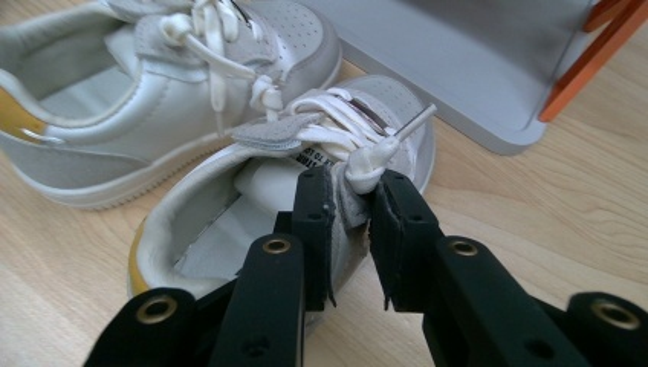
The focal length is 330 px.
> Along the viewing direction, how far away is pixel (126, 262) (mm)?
~145 mm
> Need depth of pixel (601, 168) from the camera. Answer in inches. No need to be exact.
~8 in
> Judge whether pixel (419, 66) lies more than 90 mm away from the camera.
yep
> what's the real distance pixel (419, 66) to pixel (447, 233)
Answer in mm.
~105 mm
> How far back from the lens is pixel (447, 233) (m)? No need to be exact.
~0.17 m
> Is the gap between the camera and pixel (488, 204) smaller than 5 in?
nope
